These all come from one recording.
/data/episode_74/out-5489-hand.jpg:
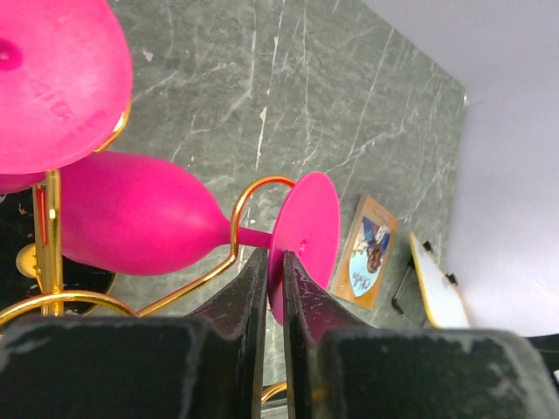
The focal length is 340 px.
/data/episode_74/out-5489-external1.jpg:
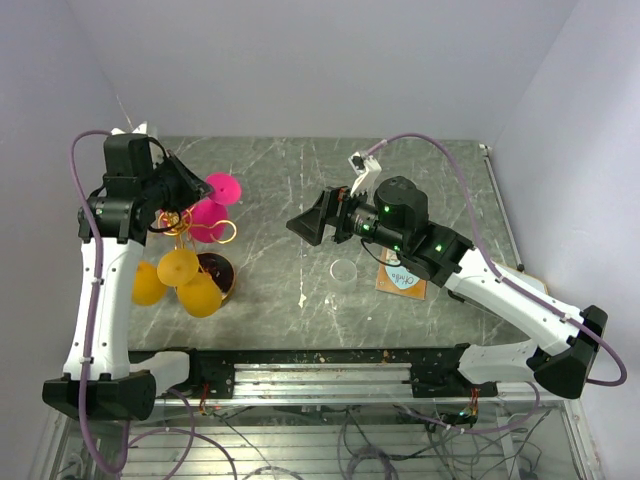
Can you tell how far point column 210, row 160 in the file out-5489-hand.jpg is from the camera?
Maybe 472 millimetres.
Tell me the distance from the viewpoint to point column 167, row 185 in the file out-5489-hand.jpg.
Somewhere near 196 millimetres.
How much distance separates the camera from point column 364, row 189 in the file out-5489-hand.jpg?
665 millimetres, roughly.
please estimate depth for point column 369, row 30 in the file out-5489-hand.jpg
Depth: 658 millimetres.
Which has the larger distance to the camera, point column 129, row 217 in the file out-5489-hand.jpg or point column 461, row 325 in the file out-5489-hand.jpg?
Point column 461, row 325 in the file out-5489-hand.jpg is more distant.
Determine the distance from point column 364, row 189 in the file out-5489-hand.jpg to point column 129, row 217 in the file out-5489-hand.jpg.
Looks like 543 millimetres.
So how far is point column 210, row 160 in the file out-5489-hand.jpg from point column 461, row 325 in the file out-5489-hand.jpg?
~647 millimetres
